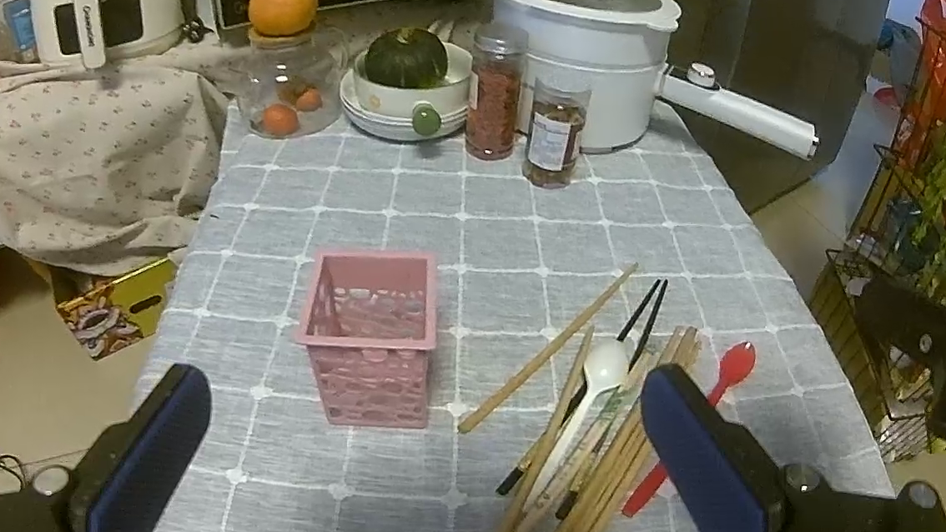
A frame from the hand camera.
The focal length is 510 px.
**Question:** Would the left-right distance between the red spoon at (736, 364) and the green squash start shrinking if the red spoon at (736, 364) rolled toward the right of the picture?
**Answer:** no

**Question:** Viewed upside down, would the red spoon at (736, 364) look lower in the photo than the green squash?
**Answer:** no

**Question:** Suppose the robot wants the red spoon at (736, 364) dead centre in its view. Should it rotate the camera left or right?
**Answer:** right

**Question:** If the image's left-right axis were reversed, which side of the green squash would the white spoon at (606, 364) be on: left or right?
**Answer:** left

